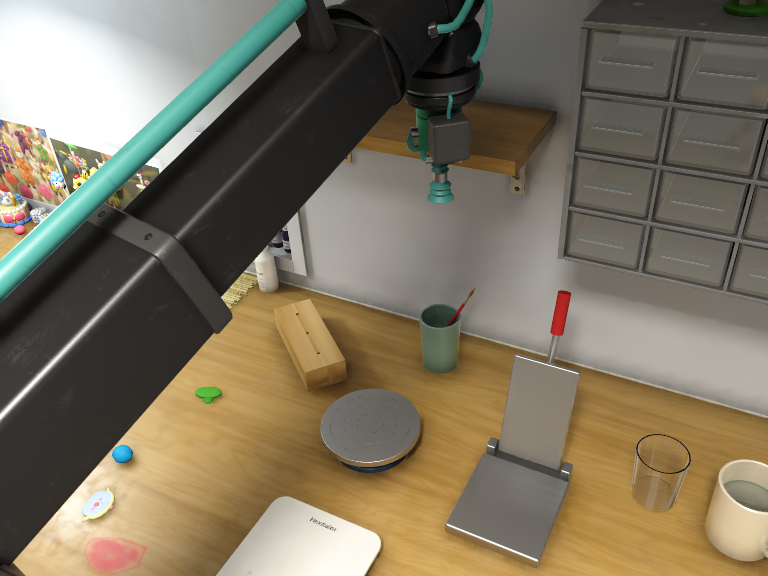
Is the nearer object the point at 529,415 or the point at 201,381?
the point at 529,415

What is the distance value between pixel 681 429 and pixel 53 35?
1.326 metres

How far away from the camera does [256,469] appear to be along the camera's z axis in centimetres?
108.0

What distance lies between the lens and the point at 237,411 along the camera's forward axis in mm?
1180

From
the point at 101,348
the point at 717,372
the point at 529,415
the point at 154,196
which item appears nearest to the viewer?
the point at 101,348

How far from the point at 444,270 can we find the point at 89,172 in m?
0.841

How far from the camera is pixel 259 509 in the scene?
1.021m

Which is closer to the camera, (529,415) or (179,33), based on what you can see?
(529,415)

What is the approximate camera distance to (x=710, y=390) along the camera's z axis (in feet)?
3.707

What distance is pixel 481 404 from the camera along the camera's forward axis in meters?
1.163

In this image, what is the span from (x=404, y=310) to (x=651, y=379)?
0.446 metres

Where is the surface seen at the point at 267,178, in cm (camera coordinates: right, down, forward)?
(-7.2, -6.8, 45.1)

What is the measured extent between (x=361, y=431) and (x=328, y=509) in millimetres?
123

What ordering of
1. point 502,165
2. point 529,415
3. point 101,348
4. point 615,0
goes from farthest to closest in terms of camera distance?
point 529,415 → point 502,165 → point 615,0 → point 101,348

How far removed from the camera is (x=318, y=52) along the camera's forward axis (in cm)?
49.0

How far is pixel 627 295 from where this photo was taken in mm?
1107

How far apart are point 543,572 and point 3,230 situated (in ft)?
4.724

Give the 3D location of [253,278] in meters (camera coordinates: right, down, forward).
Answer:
(-0.267, -0.019, 1.482)

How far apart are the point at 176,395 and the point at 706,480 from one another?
83.1 centimetres

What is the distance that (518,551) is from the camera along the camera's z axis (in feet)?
3.032

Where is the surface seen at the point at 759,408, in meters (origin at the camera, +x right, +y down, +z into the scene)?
(0.572, 0.184, 1.106)

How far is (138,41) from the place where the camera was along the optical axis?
1.299m

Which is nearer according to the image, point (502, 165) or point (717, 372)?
point (502, 165)
